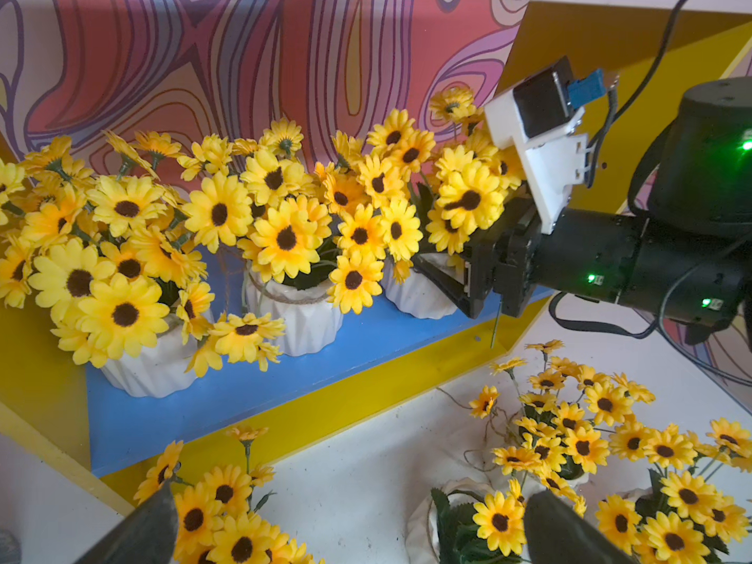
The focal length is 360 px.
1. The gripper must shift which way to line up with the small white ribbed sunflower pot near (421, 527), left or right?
right
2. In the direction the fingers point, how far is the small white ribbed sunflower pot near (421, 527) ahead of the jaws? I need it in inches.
5.8 inches
